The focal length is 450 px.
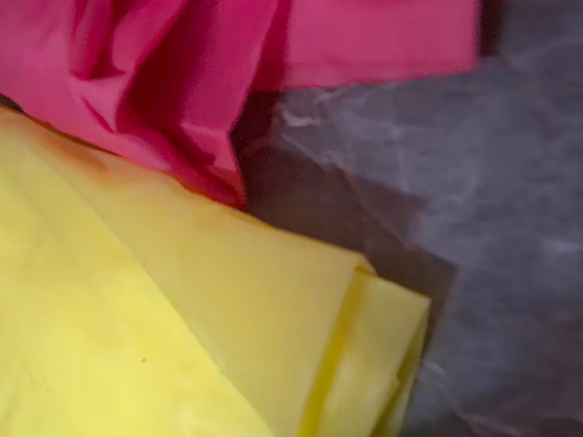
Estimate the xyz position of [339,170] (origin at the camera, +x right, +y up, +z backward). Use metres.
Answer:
(0.010, 0.009, -0.097)

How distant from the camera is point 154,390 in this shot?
10.9 centimetres

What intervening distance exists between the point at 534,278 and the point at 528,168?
0.057 feet

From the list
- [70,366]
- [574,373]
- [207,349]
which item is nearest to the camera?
[574,373]

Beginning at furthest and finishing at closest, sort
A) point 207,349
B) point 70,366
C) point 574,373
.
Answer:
point 70,366, point 207,349, point 574,373

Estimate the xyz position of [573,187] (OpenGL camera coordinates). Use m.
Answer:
(0.045, 0.004, -0.071)

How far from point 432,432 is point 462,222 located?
0.122 ft

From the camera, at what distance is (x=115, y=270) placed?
119 millimetres

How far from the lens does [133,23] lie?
0.311ft

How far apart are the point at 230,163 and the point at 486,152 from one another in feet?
0.173

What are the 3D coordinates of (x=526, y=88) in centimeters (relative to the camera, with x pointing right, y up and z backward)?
(4.0, 2.0, -7.7)

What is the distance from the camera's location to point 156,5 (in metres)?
0.093

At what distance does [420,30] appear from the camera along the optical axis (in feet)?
0.261

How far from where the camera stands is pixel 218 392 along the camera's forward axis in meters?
0.097

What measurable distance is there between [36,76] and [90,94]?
0.082ft

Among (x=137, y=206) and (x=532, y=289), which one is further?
(x=137, y=206)

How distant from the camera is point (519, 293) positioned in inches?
2.92

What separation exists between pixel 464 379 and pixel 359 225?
0.114ft

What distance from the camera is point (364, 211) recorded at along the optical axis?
3.67 inches

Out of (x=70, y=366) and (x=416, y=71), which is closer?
(x=416, y=71)

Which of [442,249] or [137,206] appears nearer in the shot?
[442,249]

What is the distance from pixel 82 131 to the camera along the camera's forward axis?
107 millimetres

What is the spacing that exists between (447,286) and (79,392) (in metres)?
0.106
